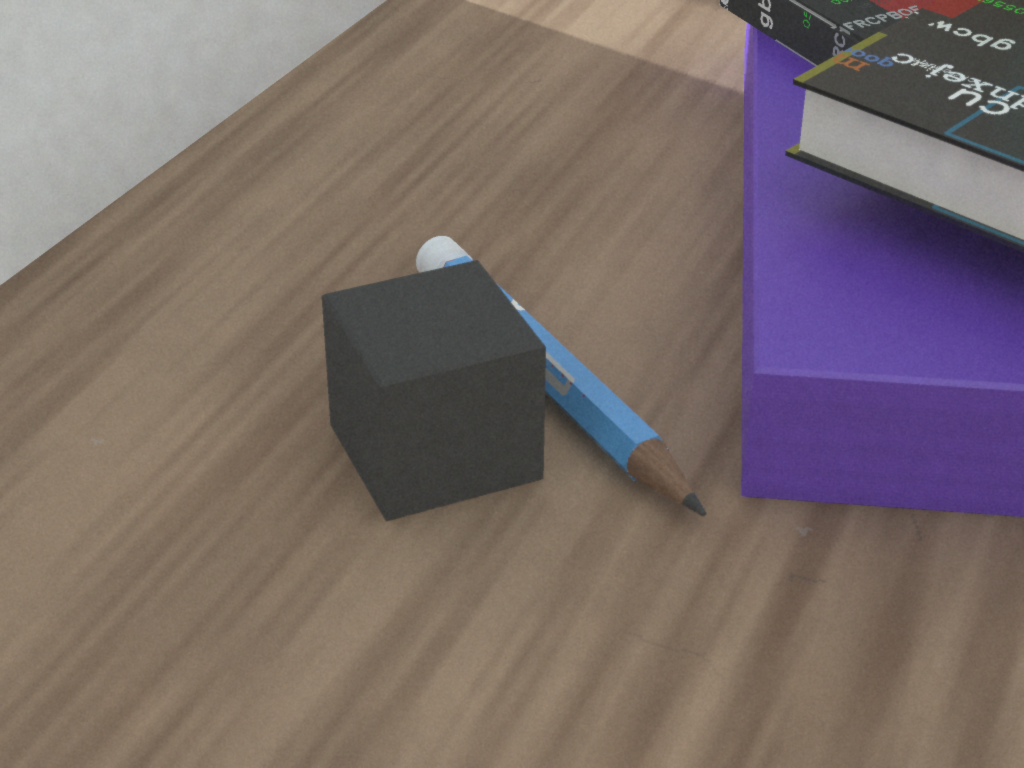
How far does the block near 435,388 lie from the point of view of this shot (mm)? Roughly 281 millimetres.
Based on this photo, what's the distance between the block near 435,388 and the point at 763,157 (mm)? Around 94 millimetres.
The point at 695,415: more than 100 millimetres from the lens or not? yes
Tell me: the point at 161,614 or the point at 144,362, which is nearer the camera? I'd say the point at 161,614.
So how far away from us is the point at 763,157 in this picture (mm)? I'd estimate 338 millimetres.
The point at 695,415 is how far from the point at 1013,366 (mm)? Approximately 58 millimetres.
